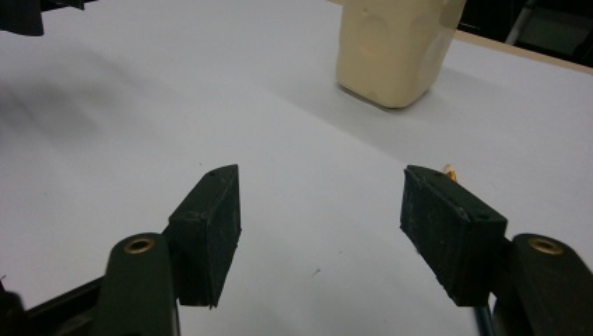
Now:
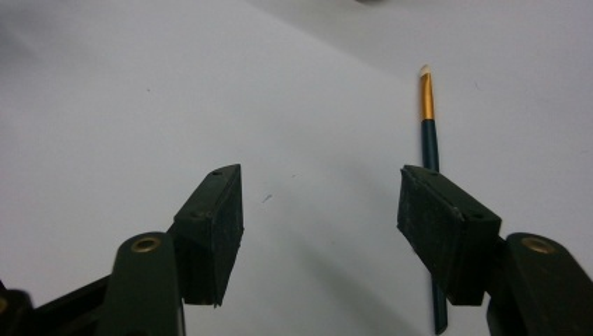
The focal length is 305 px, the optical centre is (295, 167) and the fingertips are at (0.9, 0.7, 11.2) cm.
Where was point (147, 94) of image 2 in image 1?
[198, 167]
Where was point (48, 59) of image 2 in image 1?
[108, 130]
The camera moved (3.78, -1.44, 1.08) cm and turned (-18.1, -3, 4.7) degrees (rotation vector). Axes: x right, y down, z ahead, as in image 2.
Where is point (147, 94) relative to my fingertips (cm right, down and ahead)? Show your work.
Match in image 1: (198, 167)
Lens distortion: small
Without the rotation = (198, 167) rotated by (18.1, 3, -4.7) degrees = (208, 76)
Shift in x = 208 − 147 = 61 px
Pixels from centre = 208 − 295 = -87 px
Depth = (focal length × move right − pixels from centre × move ahead) / shift = (305 × 3.78 − (-87) × 1.08) / 61 = (1152.9 − (-93.96)) / 61 = 1246.86 / 61 = 20.4 cm
Right of the camera = (x − centre x) × depth / focal length = (147 − 295) × 20.4 / 305 = -9.9 cm
Down from the camera = (y − centre y) × depth / focal length = (94 − 167) × 20.4 / 305 = -4.9 cm
From the fingertips = (right, down, depth) − fingertips = (-9.9, -4.9, 20.4) − (0.9, 0.7, 11.2) = (-10.8, -5.6, 9.2) cm
Between the fingers? no
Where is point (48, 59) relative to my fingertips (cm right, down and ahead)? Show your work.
Match in image 1: (108, 130)
Lens distortion: small
Without the rotation = (108, 130) rotated by (18.1, 3, -4.7) degrees = (108, 44)
Shift in x = 108 − 48 = 60 px
Pixels from centre = 108 − 295 = -187 px
Depth = (focal length × move right − pixels from centre × move ahead) / shift = (305 × 3.78 − (-187) × 1.08) / 60 = (1152.9 − (-201.96)) / 60 = 1354.86 / 60 = 22.6 cm
Right of the camera ≈ -18.6 cm
Down from the camera ≈ -8.0 cm
From the fingertips = (right, down, depth) − fingertips = (-18.6, -8.0, 22.6) − (0.9, 0.7, 11.2) = (-19.5, -8.7, 11.4) cm
Between the fingers? no
